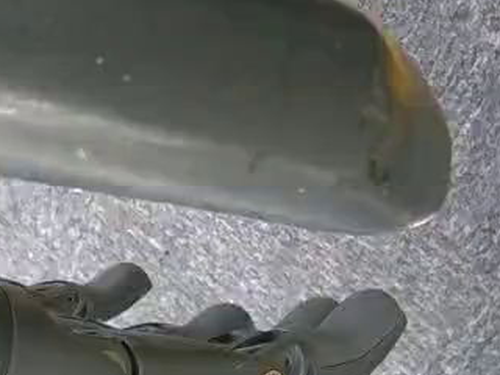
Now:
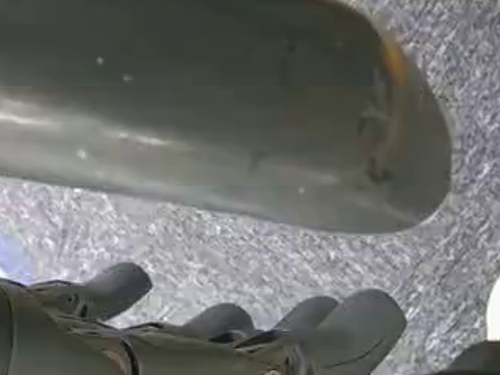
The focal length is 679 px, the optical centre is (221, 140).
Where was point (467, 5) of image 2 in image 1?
[492, 82]
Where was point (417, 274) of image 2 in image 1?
[445, 355]
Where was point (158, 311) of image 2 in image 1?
out of view
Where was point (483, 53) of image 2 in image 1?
out of view
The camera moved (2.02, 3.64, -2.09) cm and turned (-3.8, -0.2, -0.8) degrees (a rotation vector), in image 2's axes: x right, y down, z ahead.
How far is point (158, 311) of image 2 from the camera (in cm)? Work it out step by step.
Match in image 1: out of view, so can't triangulate
Depth by eye: about 112.8 cm
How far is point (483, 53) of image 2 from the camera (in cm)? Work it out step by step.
Match in image 1: out of view, so can't triangulate
Depth by eye: about 62.6 cm
